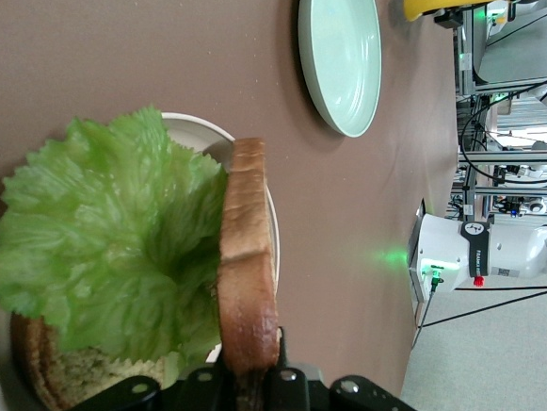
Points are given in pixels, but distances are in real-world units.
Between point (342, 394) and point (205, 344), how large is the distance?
97 mm

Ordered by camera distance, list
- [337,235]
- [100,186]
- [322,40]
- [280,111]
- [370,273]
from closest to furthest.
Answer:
[100,186], [280,111], [322,40], [337,235], [370,273]

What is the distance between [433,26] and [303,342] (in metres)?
0.88

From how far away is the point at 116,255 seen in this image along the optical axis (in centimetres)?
16.7

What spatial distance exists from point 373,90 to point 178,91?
0.33 metres

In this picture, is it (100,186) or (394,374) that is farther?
(394,374)

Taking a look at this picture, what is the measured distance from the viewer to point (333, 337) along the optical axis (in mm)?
474

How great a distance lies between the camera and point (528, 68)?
2137 millimetres

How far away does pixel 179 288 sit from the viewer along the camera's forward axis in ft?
0.59

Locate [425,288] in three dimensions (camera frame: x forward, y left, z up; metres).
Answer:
(0.855, -0.359, -0.198)

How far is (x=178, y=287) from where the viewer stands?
179 millimetres

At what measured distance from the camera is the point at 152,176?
0.18 metres

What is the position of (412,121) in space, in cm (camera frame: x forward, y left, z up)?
(77.5, -29.7, 18.0)

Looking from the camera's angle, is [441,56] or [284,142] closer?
[284,142]

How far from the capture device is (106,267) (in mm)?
163

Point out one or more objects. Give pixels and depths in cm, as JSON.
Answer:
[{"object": "bottom bread slice", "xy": [57, 371], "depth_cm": 16.6}]

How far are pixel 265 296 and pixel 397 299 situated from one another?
2.277 feet

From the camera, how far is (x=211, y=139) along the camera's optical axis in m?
0.25
